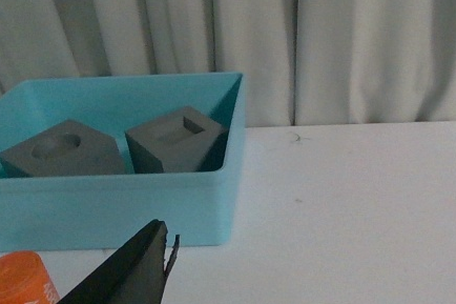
To center on the rectangular-recess gray cube seen at (175, 142), the arm must translate left.
Looking down the gripper's axis, the fingertips are behind the orange cylinder seen at (15, 289) by 129 mm.
Depth-wise, along the approach, the rectangular-recess gray cube seen at (175, 142) lies in front of the fingers by 327 mm.
To line up with the orange cylinder seen at (15, 289), the gripper must shift left.
